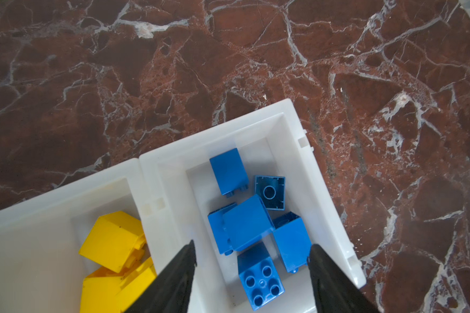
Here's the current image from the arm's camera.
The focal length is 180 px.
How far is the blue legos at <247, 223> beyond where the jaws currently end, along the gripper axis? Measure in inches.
2 inches or so.
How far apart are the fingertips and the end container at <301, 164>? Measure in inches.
That's about 3 inches.
